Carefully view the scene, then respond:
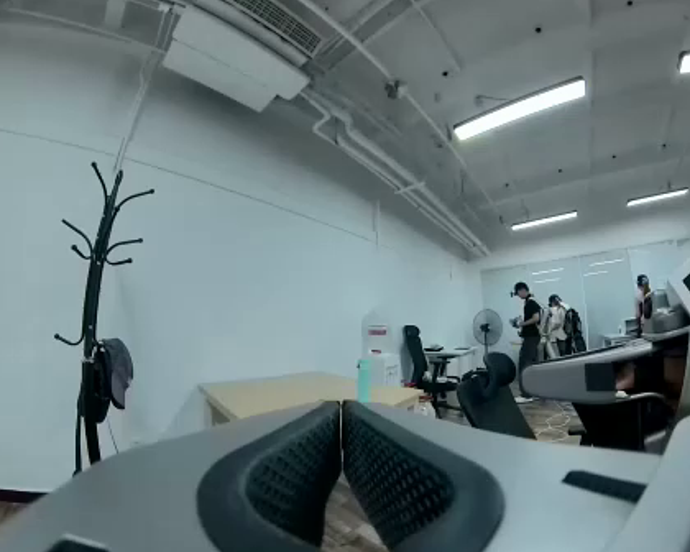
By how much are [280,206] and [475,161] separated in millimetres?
3627

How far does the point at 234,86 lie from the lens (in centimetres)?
175.1

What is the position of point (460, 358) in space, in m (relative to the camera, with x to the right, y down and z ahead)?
(1.838, 1.314, 3.663)

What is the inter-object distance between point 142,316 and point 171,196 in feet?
2.956

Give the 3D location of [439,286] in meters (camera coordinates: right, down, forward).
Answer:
(1.842, 0.206, 4.716)

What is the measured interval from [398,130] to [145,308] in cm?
320.2

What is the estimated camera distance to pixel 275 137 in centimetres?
241.2

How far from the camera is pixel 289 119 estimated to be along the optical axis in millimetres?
2586

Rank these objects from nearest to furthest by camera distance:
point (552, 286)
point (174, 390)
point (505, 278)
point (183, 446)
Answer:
point (183, 446), point (174, 390), point (552, 286), point (505, 278)

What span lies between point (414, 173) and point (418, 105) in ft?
3.923

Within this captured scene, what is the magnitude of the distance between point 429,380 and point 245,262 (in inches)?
110.39

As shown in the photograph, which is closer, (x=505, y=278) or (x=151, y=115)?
(x=151, y=115)

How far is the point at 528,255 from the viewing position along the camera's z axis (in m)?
5.384

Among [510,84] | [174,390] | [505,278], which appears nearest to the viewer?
[174,390]

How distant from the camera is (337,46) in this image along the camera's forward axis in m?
1.983

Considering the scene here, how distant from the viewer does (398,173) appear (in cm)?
293.5

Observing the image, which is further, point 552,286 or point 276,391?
point 552,286

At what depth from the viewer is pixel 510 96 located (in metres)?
2.483

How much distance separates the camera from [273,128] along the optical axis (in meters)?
2.403

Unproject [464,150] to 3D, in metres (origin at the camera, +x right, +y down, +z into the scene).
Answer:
(1.976, -2.092, 3.698)

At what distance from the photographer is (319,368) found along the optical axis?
7.704 feet

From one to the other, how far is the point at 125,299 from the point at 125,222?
1.722 ft

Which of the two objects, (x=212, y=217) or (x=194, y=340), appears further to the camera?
(x=212, y=217)
